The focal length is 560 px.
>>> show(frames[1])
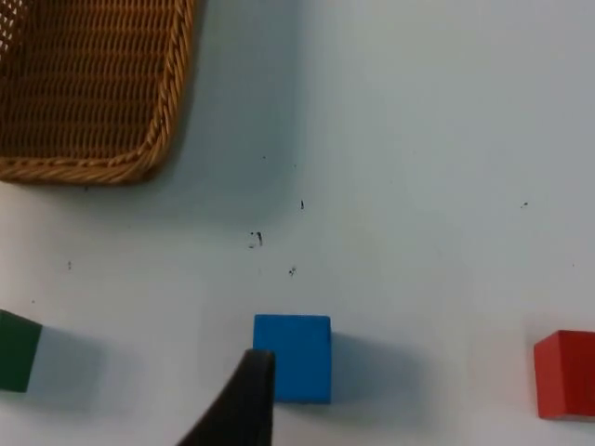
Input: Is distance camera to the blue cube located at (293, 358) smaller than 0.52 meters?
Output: Yes.
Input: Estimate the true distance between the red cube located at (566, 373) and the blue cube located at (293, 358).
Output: ~0.159 meters.
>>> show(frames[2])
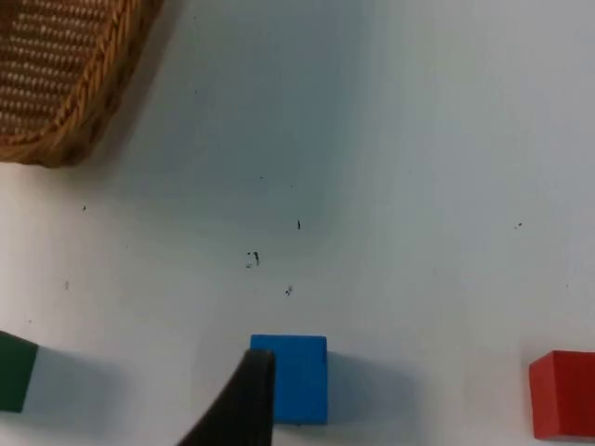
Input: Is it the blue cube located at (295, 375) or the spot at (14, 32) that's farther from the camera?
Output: The spot at (14, 32).
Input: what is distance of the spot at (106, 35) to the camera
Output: ~0.444 meters.
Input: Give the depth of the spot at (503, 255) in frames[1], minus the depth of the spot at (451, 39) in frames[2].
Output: -0.091 meters.
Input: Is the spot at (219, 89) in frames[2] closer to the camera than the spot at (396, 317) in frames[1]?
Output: No.
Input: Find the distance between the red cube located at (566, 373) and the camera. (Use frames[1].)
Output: ~0.332 meters.
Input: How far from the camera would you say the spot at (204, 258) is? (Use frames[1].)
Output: ~0.435 meters.
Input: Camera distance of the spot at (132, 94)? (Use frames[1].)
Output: ~0.483 meters.
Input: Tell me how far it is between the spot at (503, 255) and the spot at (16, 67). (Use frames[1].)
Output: ~0.435 meters.
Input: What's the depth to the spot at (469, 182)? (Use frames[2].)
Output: ~0.449 meters.
